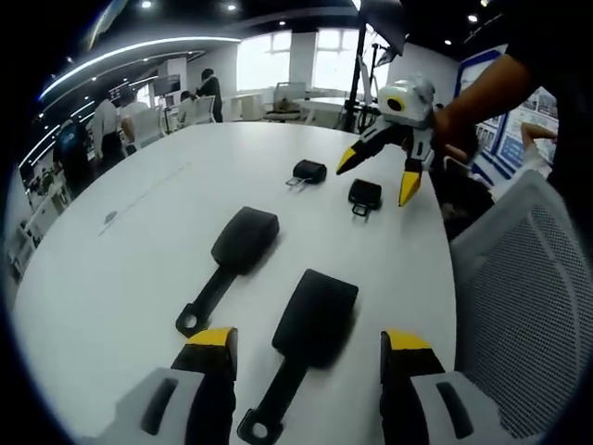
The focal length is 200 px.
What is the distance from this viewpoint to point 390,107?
221 mm

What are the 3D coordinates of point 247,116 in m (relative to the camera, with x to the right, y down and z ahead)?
(-1.338, -2.885, 3.812)

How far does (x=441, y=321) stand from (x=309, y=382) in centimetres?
15.7

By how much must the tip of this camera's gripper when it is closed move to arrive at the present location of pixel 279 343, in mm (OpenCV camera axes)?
(-23, 20, 19)

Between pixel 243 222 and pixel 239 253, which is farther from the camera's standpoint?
pixel 243 222

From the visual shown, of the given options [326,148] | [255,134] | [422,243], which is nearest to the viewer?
[422,243]

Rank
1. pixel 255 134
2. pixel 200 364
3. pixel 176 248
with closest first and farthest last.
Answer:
1. pixel 200 364
2. pixel 176 248
3. pixel 255 134

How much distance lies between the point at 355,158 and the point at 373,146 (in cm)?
3.9

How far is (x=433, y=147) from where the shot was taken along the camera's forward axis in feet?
0.771

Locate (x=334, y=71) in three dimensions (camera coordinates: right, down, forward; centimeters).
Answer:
(69.6, -393.0, 332.7)

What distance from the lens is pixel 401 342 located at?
8.5cm

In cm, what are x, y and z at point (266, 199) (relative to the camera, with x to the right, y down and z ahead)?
(-6.3, -6.5, 31.1)

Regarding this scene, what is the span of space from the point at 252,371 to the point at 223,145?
0.602 meters

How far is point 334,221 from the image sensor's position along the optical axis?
0.280m

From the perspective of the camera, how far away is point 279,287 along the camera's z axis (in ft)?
0.647

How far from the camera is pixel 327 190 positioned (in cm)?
34.3

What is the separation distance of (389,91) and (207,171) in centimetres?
39.4

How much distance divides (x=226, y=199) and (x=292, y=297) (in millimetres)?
222

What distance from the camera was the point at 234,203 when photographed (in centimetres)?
29.8

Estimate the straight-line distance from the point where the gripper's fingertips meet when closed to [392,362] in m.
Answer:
0.058

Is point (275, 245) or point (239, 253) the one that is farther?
point (275, 245)

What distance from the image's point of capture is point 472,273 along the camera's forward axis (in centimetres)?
20.3

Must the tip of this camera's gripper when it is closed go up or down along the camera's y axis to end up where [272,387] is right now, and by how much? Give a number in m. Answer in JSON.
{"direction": "down", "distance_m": 0.058}

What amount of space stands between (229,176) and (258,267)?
0.799ft

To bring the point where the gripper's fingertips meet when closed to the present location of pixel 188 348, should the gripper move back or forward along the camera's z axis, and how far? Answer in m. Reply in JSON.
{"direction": "back", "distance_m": 0.040}

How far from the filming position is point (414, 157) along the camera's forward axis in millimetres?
229
